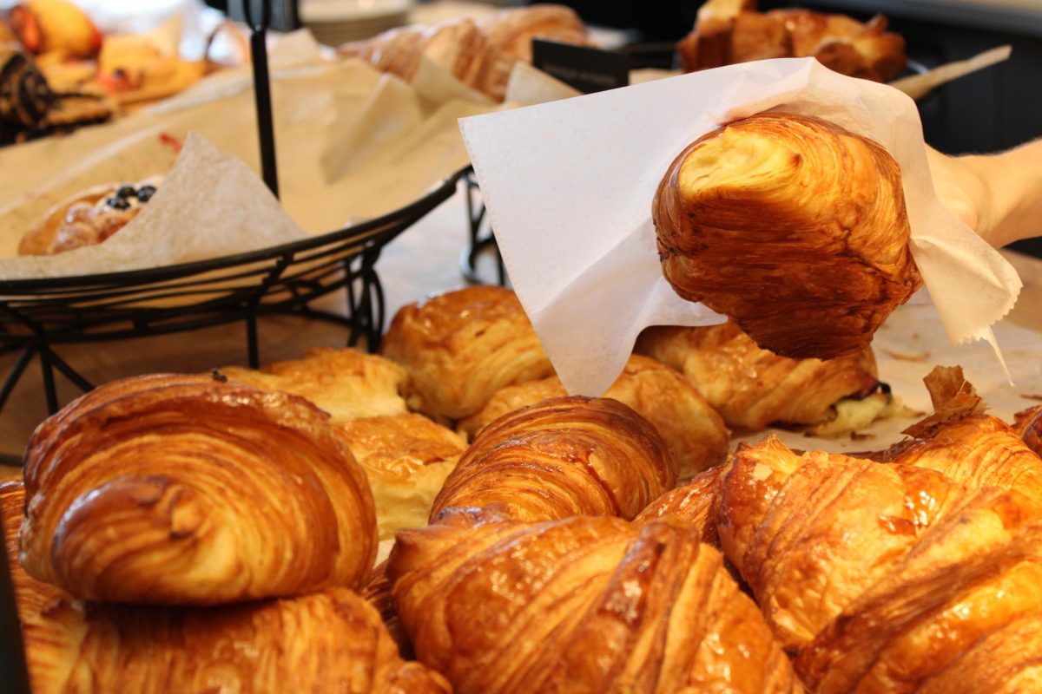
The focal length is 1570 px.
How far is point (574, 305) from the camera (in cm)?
59.9
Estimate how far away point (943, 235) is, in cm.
53.6
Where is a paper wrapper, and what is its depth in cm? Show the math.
Position in the image: (619, 171)
Edges: (490, 208), (999, 254)
Span in the image = √((999 − 490)² + (254 − 208)²) = 511 px
Real span ≈ 19.0 cm
Distance from the camera = focal length × real span / span in the image = 1570 × 19.0 / 511 = 58.4 cm
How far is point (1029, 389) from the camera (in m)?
0.70
